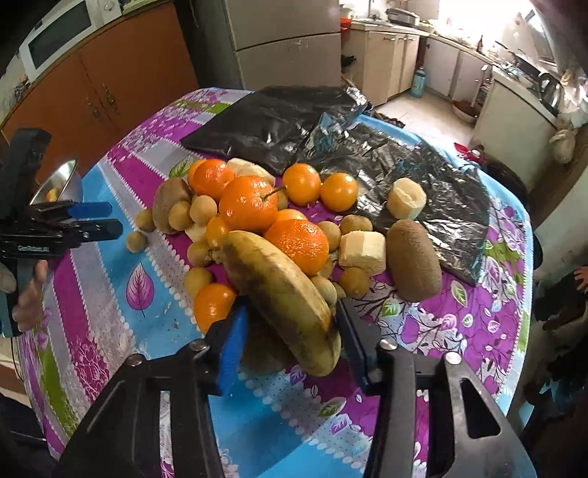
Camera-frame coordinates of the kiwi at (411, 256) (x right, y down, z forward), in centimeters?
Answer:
(8.3, 0.8, 14.4)
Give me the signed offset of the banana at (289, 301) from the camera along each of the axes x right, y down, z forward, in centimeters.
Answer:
(-0.2, 2.6, 10.4)
